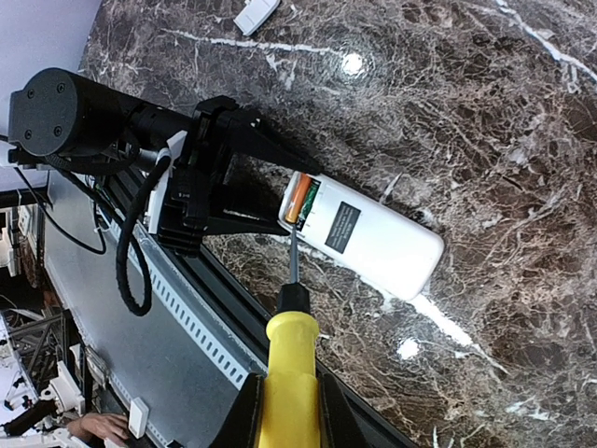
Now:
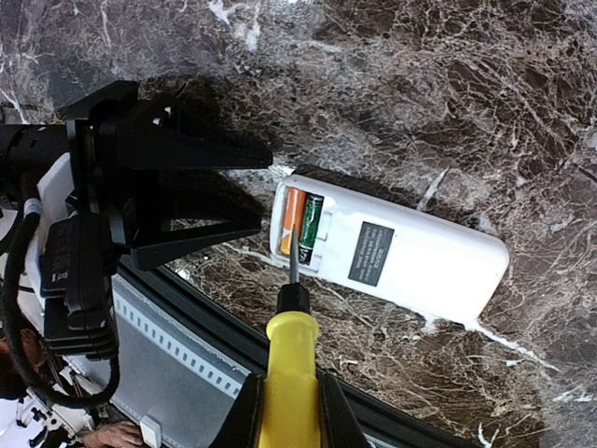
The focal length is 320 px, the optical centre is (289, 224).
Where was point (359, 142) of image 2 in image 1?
[344, 153]
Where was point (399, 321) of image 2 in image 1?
[363, 297]
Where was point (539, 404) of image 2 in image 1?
[492, 413]
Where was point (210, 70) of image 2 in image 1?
[260, 99]
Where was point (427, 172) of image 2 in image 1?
[387, 175]
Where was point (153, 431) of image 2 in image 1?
[140, 413]
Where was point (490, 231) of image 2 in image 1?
[432, 223]
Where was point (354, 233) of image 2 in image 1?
[335, 209]
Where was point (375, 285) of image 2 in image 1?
[342, 252]
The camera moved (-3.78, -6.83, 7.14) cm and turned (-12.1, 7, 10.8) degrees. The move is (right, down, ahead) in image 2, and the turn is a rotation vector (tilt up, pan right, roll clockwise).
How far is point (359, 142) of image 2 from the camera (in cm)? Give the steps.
In image 1: (344, 153)
Lens distortion: small
Without the rotation = (344, 153) rotated by (12.1, -7, -10.8) degrees = (285, 73)
Parallax in x = 285 - 359 = -74 px
Pixels from centre = 285 - 289 = -4 px
Depth = (focal length · move right - pixels from centre · move ahead) / parallax = (320 · (-3.78) - (-4) · 7.14) / (-74) = (-1209.6 - (-28.56)) / (-74) = -1181.04 / (-74) = 16.0 cm
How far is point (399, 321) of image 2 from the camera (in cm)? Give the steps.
In image 1: (363, 297)
Lens distortion: too large to triangulate
Estimated depth ≈ 19.6 cm
